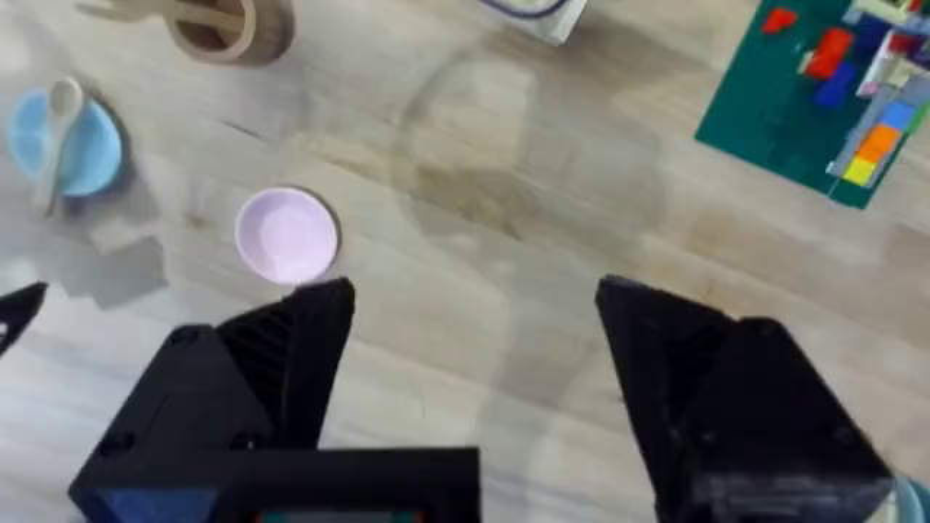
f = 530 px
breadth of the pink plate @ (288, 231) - 8 centimeters
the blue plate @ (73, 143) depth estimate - 40 centimeters
